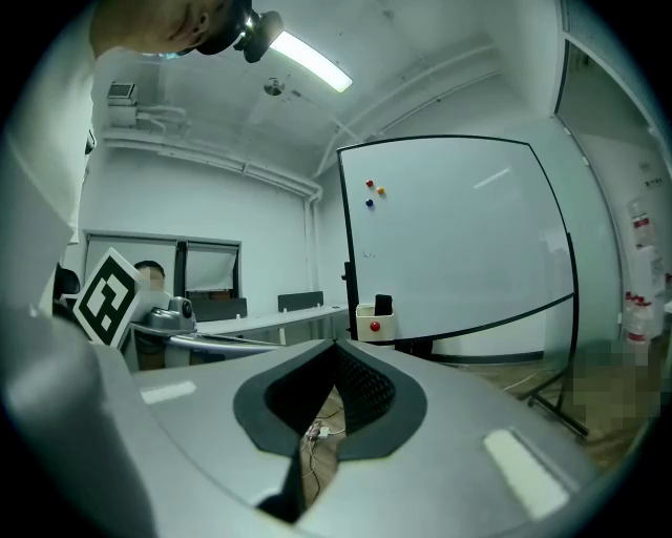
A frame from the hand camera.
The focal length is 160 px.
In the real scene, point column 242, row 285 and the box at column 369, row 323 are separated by 205 cm, point to point.
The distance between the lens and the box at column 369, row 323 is 47 cm.
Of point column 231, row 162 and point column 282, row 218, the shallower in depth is point column 231, row 162.
